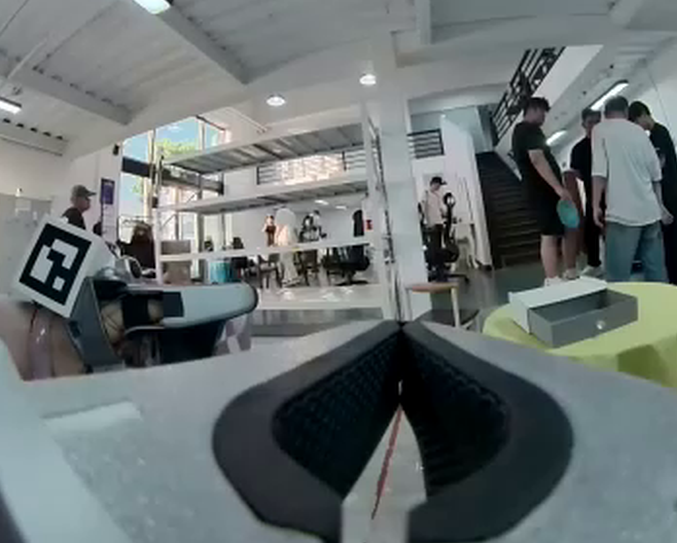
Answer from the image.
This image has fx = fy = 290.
Depth of the spot at [613, 139] from the viewer, in meters? Reply in plain English.
Answer:
The distance from the camera to the spot at [613, 139] comes out to 1.26 m.
camera to the spot at [654, 205] longer than camera to the spot at [249, 158]?
Answer:
no
Is the distance from the camera to the spot at [580, 10] smaller than the distance from the camera to the spot at [146, 80]?
Answer:
yes
